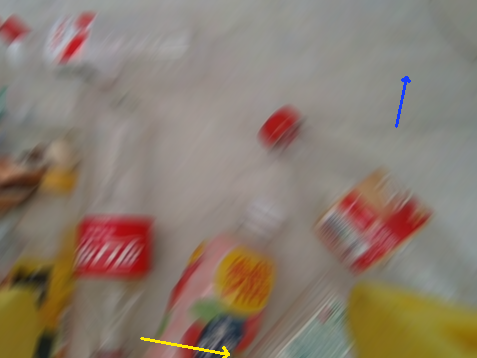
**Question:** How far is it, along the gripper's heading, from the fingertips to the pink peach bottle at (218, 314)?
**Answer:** 110 mm.

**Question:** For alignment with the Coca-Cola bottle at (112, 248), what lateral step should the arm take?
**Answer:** 61 mm to the left.

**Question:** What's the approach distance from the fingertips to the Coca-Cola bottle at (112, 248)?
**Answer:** 167 mm.

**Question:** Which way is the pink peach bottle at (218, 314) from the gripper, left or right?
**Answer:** Right.

